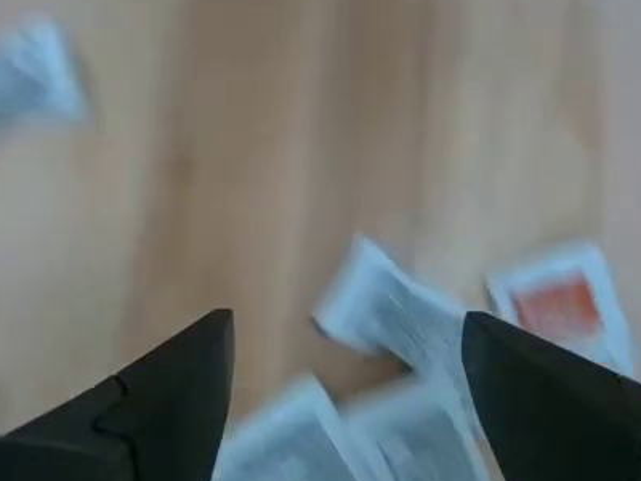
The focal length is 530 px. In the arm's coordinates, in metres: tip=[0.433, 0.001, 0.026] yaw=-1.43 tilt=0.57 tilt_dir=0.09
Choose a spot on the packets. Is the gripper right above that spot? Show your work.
Packets: at (396, 313)
Where the gripper would land: (335, 334)
Error right in the picture ≈ 0.016 m
Error up in the picture ≈ 0.006 m
Picture right, in the arm's axes = (cos(yaw), sin(yaw)) = (cos(-1.43), sin(-1.43)) = (0.140, -0.990)
Picture up, in the arm's axes = (-sin(yaw), cos(yaw)) = (0.990, 0.140)
Move = error right · picture right + error up · picture up = 0.016 · (0.140, -0.990) + 0.006 · (0.990, 0.140) = (0.008, -0.015) m
Target = tip + move = (0.433, 0.001) + (0.008, -0.015) = (0.441, -0.014) m
Distance to move = √(0.008² + (-0.015)²) = 0.017 m
Lined up (within 0.02 m)? 0.017 < 0.02, so yes
